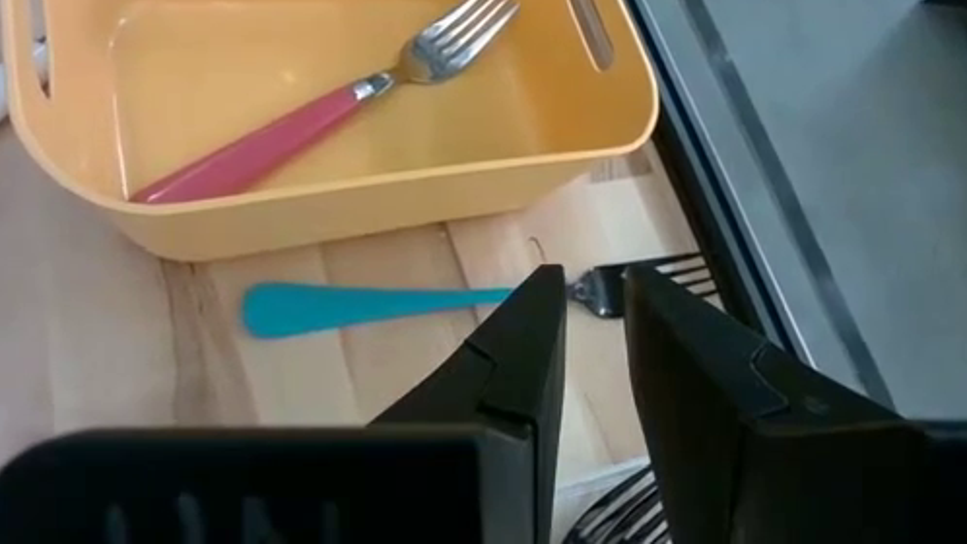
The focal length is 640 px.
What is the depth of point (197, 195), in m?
0.228
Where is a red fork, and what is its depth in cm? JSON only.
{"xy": [319, 107], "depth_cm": 26.0}
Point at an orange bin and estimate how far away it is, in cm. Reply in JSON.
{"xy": [47, 156], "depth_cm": 15.4}
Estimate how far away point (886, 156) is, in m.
1.892
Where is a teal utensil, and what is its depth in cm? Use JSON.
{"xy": [367, 307], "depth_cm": 24.4}
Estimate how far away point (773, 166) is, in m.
1.670
